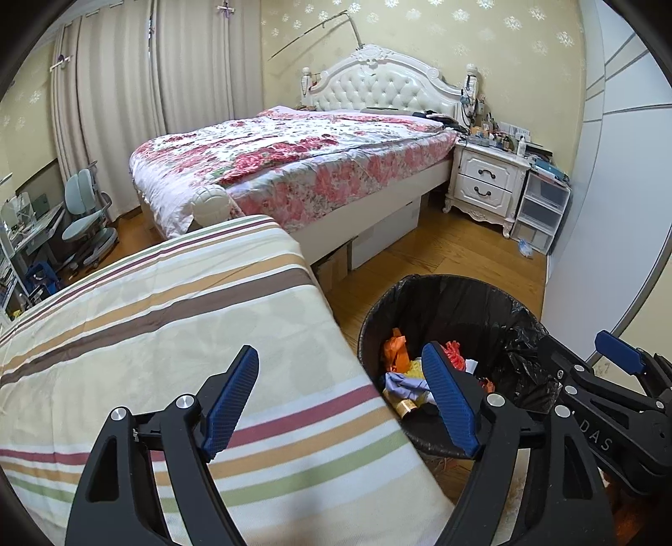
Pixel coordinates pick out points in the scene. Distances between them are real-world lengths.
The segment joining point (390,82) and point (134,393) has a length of 2506 mm.
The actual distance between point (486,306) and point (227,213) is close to 547 mm.
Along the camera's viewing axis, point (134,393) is 155 mm out.
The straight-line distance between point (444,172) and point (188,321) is 1785 mm.
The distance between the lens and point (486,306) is 351 mm.
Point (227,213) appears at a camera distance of 528 mm.
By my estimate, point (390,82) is 1726 mm from the camera.
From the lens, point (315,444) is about 144 mm away.
